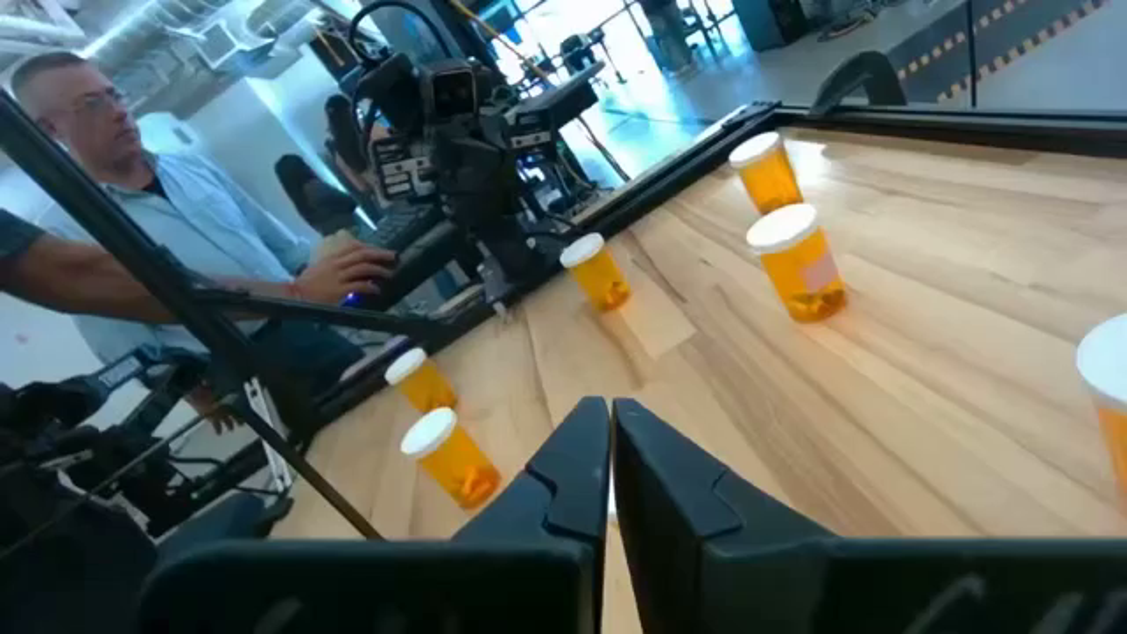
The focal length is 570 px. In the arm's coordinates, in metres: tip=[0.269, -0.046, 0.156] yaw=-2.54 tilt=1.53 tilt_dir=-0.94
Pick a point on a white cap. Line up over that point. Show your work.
White cap: at (432, 430)
Spot straight below the gripper: below the picture
Gap right in the picture ≈ -0.176 m
Gap up in the picture ≈ 0.249 m
Picture right, in the arm's axes = (cos(yaw), sin(yaw)) = (cos(-2.54), sin(-2.54)) = (-0.824, -0.566)
Picture up, in the arm's axes = (-sin(yaw), cos(yaw)) = (0.566, -0.824)
Move = gap right × picture right + gap up × picture up = -0.176 × (-0.824, -0.566) + 0.249 × (0.566, -0.824) = (0.286, -0.106) m
Target = tip + move = (0.269, -0.046) + (0.286, -0.106) = (0.555, -0.152) m
Length of the move = √(0.286² + (-0.106)²) = 0.305 m
Lined up to begin with (within 0.02 m)? 0.305 ≥ 0.02, so no
